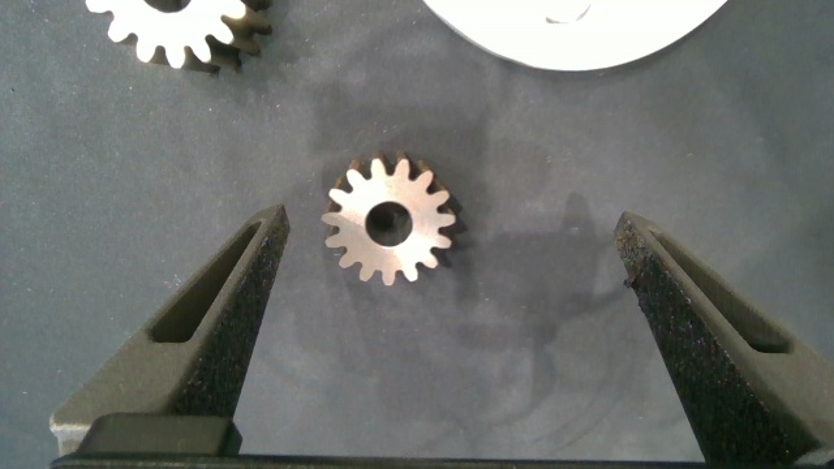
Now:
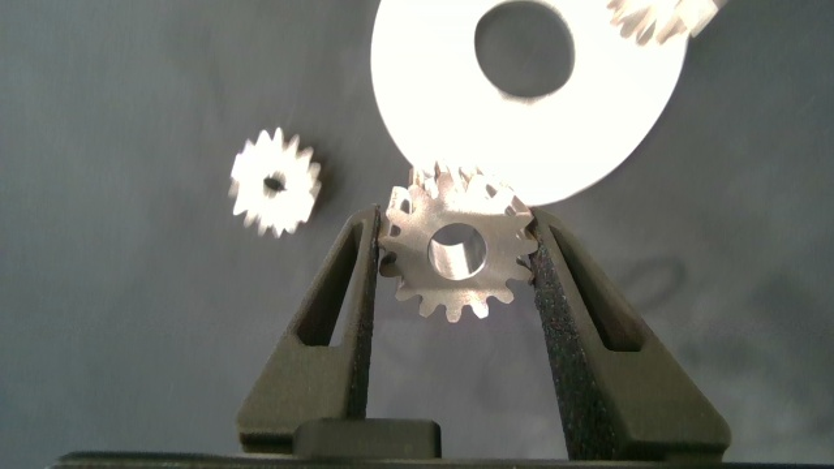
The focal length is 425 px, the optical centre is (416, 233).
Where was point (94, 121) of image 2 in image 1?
out of view
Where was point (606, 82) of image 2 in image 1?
out of view
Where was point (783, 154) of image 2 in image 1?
out of view
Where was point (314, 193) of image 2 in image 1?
[234, 18]
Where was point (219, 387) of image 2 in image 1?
[70, 344]
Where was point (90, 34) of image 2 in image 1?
out of view
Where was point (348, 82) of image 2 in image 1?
out of view
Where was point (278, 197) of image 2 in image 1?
[166, 15]
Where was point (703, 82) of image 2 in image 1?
out of view
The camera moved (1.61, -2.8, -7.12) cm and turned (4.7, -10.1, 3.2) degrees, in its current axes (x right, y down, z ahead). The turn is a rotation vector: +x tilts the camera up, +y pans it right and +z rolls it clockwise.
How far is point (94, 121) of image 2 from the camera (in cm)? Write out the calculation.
Match in image 1: out of view, so can't triangulate
Depth by eye ≈ 22.0 cm
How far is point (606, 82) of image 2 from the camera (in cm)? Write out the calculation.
Match in image 1: out of view, so can't triangulate
Depth by eye ≈ 19.4 cm
